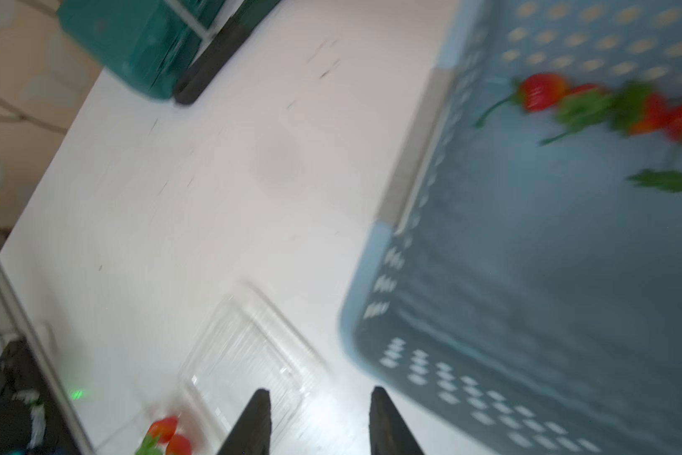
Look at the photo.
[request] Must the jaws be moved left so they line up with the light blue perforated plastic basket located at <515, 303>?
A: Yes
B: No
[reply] B
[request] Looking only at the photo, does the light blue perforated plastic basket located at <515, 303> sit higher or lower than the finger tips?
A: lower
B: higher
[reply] B
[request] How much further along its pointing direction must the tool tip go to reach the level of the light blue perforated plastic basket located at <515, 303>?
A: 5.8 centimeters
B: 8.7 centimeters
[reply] B
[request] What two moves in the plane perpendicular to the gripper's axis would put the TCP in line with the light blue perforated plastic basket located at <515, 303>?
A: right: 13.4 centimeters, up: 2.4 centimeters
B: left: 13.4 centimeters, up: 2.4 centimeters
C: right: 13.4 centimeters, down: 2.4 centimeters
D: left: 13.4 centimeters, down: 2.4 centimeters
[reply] C
